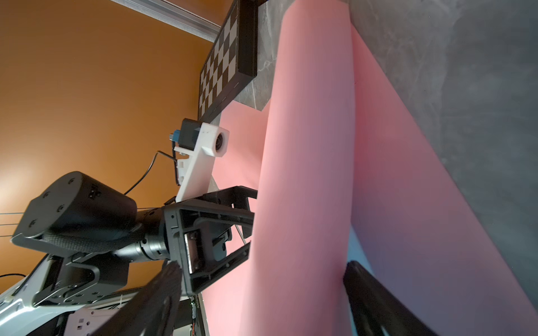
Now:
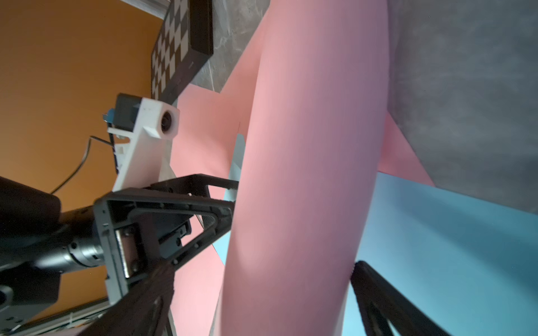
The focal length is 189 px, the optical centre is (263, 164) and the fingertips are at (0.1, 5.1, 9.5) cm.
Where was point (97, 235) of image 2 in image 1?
[164, 235]
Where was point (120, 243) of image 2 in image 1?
[187, 245]
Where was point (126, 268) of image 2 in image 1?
[190, 266]
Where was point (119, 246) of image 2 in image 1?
[186, 247]
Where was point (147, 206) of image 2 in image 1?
[208, 216]
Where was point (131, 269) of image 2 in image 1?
[193, 267]
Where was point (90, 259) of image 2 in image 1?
[155, 253]
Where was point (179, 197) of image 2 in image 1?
[231, 210]
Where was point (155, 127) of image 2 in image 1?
[211, 147]
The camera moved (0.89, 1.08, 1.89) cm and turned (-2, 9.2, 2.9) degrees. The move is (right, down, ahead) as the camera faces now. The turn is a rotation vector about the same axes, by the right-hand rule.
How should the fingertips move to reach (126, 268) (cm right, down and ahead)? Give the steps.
Match in image 1: (190, 266)
Lens distortion: small
Without the rotation = (190, 266) rotated by (2, -9.2, -2.9) degrees = (160, 270)
Parallax in x = 160 - 126 = 34 px
Pixels from centre = 160 - 263 = -103 px
Depth = (focal length · move right - pixels from centre · move ahead) / parallax = (189 · 0.89 - (-103) · 1.89) / 34 = (168.21 - (-194.67)) / 34 = 362.88 / 34 = 10.7 cm
Right of the camera ≈ -7.7 cm
Down from the camera ≈ 5.6 cm
From the fingertips = (right, down, depth) - fingertips = (-7.7, 5.6, 10.7) - (0.1, 5.1, 9.5) = (-7.8, 0.5, 1.2) cm
If I closed now, would that point be between the fingertips? no
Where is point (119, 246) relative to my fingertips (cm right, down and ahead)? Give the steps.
Match in image 1: (186, 247)
Lens distortion: small
Without the rotation = (186, 247) rotated by (2, -9.2, -2.9) degrees = (154, 250)
Parallax in x = 154 - 119 = 35 px
Pixels from centre = 154 - 263 = -109 px
Depth = (focal length · move right - pixels from centre · move ahead) / parallax = (189 · 0.89 - (-109) · 1.89) / 35 = (168.21 - (-206.01)) / 35 = 374.22 / 35 = 10.7 cm
Right of the camera ≈ -8.2 cm
Down from the camera ≈ 4.4 cm
From the fingertips = (right, down, depth) - fingertips = (-8.2, 4.4, 10.7) - (0.1, 5.1, 9.5) = (-8.3, -0.7, 1.2) cm
If I closed now, would that point be between the fingertips? no
